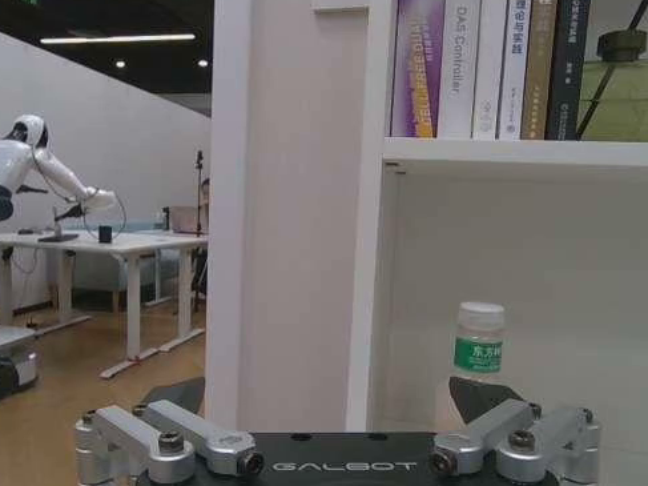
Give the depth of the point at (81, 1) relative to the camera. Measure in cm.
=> 636.3
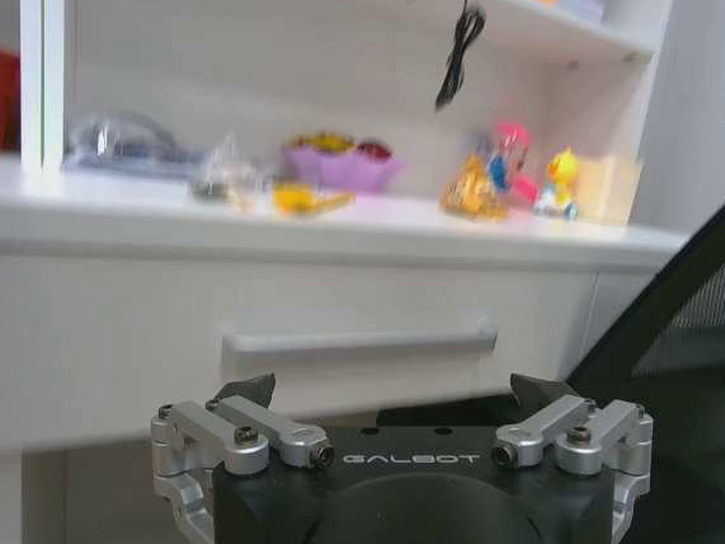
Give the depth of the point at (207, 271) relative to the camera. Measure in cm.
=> 33.6
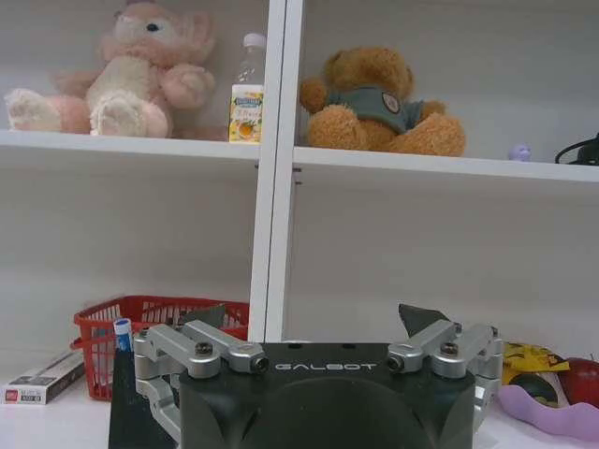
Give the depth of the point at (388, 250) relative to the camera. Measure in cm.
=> 65.2
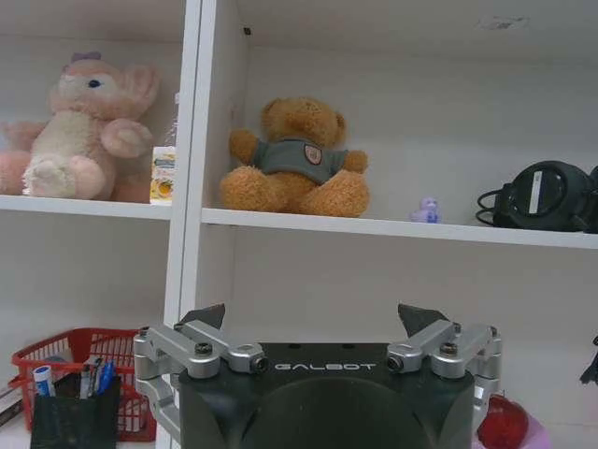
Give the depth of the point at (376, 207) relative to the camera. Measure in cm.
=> 68.6
